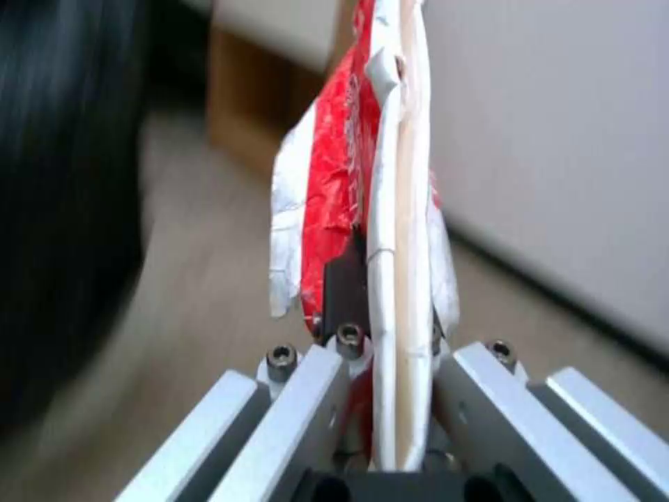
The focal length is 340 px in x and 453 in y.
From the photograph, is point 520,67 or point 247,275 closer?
point 247,275

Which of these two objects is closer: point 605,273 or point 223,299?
point 223,299

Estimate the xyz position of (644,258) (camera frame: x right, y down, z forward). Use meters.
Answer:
(0.638, 0.007, 0.698)

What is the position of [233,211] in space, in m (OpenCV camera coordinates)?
(-0.229, -0.071, 0.766)

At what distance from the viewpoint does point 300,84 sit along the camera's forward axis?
1.114 meters

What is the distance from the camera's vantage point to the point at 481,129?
843mm

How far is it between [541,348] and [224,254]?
25.27 inches

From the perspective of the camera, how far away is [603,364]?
69.6 centimetres

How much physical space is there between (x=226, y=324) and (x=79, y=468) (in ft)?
0.711

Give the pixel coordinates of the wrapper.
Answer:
[348,182]

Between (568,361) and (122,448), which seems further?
(568,361)

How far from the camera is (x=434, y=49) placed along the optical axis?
2.854 ft

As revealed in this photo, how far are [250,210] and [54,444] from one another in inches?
19.86

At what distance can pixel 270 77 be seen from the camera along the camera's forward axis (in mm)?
1037

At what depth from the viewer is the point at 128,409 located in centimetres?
39.2

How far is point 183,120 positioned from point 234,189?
41.1 centimetres

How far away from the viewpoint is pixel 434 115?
90.3 centimetres

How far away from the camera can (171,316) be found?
0.502m
